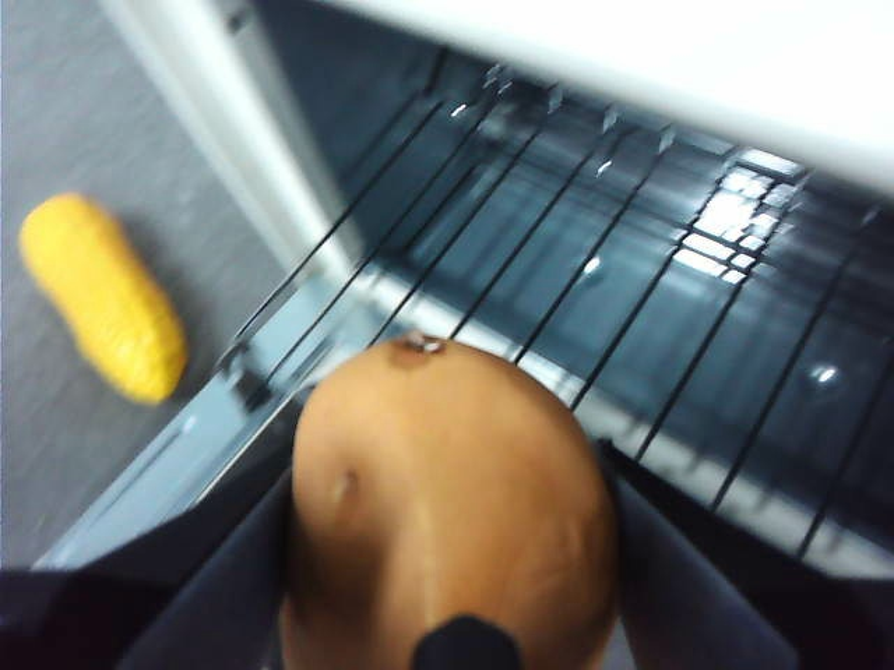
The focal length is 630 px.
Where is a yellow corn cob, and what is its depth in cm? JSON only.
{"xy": [78, 257], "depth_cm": 29.3}
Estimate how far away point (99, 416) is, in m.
0.305
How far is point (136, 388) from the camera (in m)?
0.282
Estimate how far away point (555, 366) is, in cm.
22.5
